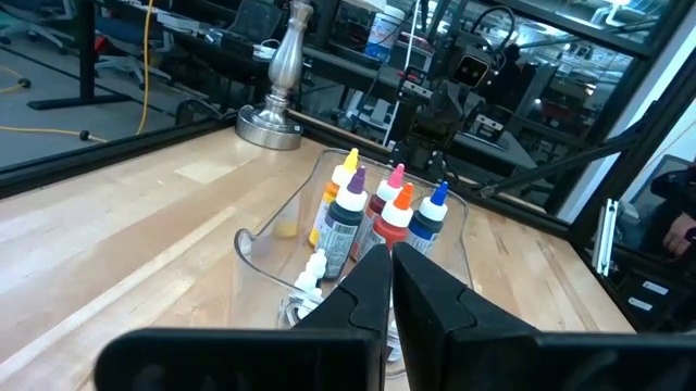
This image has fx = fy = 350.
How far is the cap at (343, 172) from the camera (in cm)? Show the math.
Real size ≈ 3.7 cm
Edge pixels: (334, 183), (357, 157)
Apparent size = √((357 - 334)² + (183 - 157)²) = 35 px
Distance = focal length · real size / apparent size = 350 · 3.7 / 35 = 37.0 cm
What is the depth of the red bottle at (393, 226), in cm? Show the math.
Real size ≈ 3.3 cm
Edge pixels: (378, 217), (407, 235)
Apparent size = √((407 - 378)² + (235 - 217)²) = 34 px
Distance = focal length · real size / apparent size = 350 · 3.3 / 34 = 34.0 cm
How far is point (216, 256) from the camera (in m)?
0.34
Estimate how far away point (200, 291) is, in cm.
29.8
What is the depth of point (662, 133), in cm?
58.6
